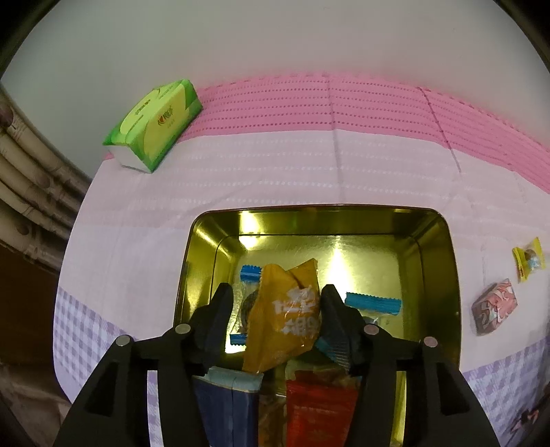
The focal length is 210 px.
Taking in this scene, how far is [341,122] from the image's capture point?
0.709ft

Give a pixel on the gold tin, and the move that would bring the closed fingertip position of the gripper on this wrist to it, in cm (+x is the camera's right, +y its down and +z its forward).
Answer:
[443,275], offset (11.3, -0.6, -2.4)

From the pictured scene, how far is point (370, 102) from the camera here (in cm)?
22.6

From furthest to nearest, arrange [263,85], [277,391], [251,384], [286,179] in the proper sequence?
[263,85] → [286,179] → [277,391] → [251,384]

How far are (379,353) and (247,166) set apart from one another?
20.0 centimetres

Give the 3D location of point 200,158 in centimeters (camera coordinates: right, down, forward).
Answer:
(-9.1, -9.0, 23.2)

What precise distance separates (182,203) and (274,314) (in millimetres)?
163

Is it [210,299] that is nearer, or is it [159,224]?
[210,299]

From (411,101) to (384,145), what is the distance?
126mm

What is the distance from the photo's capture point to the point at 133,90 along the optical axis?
0.964ft

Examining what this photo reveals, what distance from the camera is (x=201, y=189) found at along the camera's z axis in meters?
0.211

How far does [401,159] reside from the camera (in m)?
0.185

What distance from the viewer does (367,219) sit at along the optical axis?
5.35 inches

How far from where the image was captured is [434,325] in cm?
11.0

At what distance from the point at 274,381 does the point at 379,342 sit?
100 mm

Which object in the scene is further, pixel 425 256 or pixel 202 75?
pixel 202 75

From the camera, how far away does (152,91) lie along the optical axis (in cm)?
23.2

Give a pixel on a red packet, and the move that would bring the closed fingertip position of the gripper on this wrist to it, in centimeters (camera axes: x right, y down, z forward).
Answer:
[320,406], offset (2.8, 7.5, -3.1)

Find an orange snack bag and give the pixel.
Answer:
(285, 316)

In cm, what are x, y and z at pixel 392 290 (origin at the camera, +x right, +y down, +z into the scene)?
(9.1, 4.5, 14.3)
